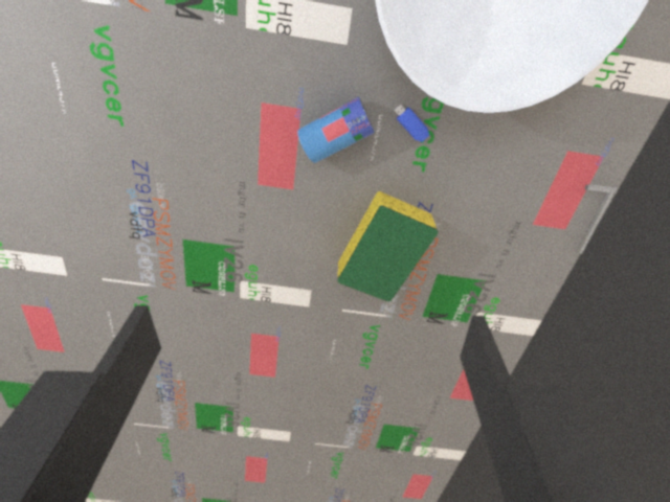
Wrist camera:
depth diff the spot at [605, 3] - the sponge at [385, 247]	-0.109 m.
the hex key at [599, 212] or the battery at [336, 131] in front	The battery.
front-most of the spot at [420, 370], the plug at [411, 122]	The plug at [411, 122].
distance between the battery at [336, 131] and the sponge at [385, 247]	0.122 m.
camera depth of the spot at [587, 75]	0.334 m.
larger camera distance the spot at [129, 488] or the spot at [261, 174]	The spot at [129, 488].
